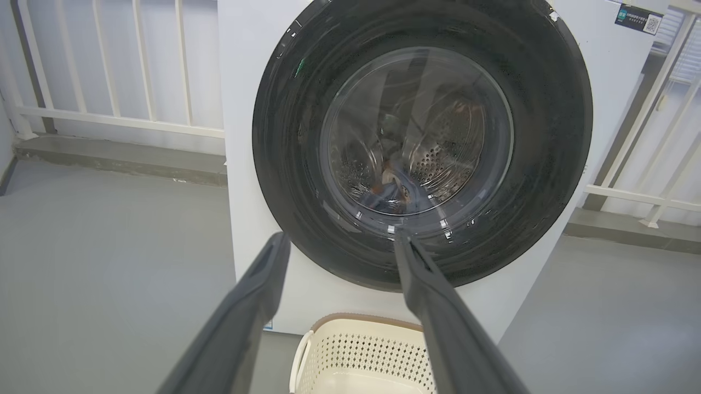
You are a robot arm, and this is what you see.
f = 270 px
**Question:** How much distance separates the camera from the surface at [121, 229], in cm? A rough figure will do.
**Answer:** 85 cm or so.

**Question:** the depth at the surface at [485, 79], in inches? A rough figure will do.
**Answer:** Somewhere near 14 in.

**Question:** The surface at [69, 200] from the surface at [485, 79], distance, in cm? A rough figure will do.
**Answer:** Best guess: 137 cm.

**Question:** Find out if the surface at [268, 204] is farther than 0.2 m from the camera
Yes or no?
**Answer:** yes

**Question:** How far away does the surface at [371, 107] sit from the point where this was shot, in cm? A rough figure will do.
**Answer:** 40 cm or so.

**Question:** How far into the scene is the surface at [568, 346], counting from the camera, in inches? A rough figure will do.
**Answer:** The surface at [568, 346] sits about 26 in away.

